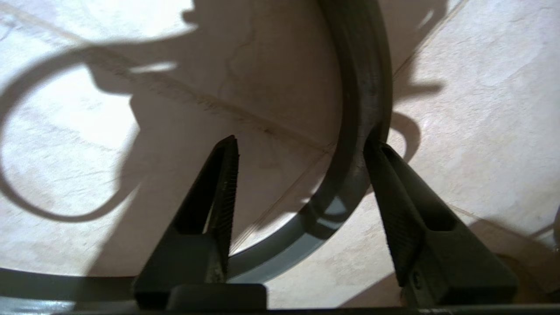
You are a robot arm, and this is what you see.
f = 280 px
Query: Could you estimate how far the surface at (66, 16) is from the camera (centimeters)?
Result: Its depth is about 8.9 cm.
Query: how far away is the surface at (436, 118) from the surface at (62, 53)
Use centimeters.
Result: About 16.7 cm apart.
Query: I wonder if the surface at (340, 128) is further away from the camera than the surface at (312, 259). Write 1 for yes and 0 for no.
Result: 0
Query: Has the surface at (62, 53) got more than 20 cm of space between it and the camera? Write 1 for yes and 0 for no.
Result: 0
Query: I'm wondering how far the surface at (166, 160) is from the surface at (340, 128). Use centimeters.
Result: Estimated: 8.5 cm.
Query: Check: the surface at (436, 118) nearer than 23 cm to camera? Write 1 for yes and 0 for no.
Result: 1
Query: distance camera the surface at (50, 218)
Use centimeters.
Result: Looks like 14.8 cm.
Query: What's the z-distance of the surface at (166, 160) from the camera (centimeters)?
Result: Depth: 13.6 cm.
